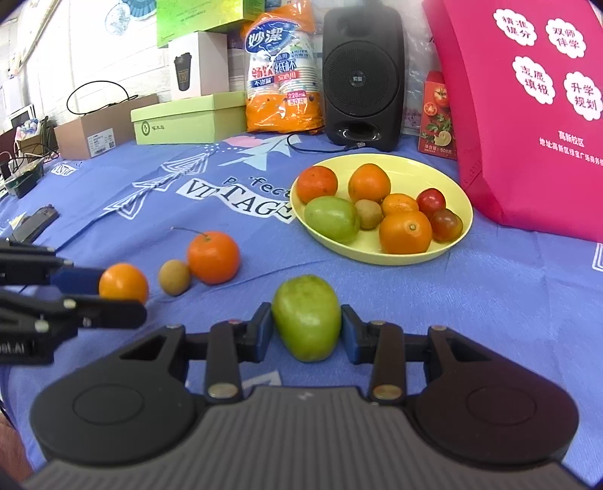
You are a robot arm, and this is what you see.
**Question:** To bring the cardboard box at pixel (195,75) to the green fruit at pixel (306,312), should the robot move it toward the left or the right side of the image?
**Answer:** Right.

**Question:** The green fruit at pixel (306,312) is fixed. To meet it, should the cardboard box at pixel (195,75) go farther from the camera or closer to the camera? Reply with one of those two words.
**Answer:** Closer.

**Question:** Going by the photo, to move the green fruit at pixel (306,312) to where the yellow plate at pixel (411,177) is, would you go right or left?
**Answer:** Right.

